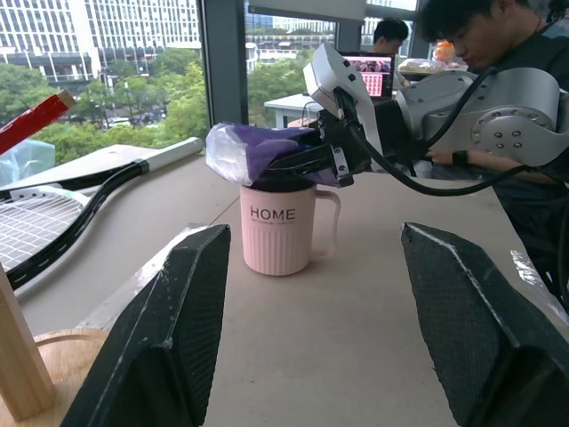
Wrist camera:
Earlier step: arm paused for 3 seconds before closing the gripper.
how far past point column 206, row 349 is point column 551, row 169, depth-wise
Report lengths in mm. Answer: 210
Is the mug at pixel column 277, row 229 nearer than 600 millimeters to the camera or not? Answer: Yes
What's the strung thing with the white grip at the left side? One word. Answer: Racket
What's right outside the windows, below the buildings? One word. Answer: Trees
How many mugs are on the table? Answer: Just one
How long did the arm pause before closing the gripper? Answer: 3 seconds
I'm trying to figure out if point column 418, row 102 or point column 294, row 296 is closer to the camera. Which? Answer: point column 418, row 102
